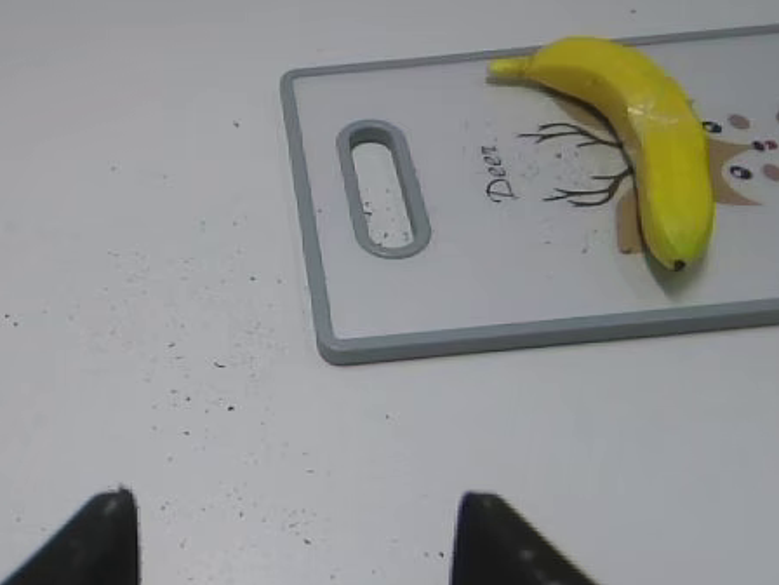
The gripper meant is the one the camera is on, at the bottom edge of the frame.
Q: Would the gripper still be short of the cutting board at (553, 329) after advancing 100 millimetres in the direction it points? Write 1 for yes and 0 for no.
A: 1
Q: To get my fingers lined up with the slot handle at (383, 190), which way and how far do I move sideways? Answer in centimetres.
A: 5.3 centimetres to the right.
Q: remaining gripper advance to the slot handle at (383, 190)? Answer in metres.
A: 0.374 metres.
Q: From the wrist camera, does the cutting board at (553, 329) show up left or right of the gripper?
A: Right.
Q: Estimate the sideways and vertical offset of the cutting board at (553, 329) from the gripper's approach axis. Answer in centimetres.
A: 12.7 centimetres to the right and 7.1 centimetres down.
